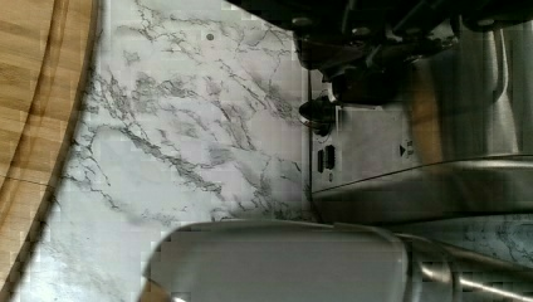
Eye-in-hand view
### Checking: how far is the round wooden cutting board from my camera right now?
The camera depth at the round wooden cutting board is 10.7 inches.

